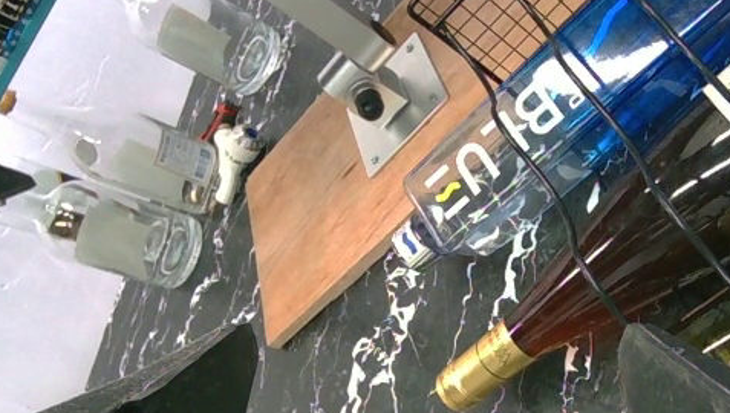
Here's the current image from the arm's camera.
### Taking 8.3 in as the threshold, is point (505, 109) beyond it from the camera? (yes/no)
yes

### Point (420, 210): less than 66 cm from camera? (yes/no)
yes

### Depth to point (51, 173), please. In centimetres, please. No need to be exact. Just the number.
83

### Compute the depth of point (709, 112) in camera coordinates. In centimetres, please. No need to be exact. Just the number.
28

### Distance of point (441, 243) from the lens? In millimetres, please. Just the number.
400

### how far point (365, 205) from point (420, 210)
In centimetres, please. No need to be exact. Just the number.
17

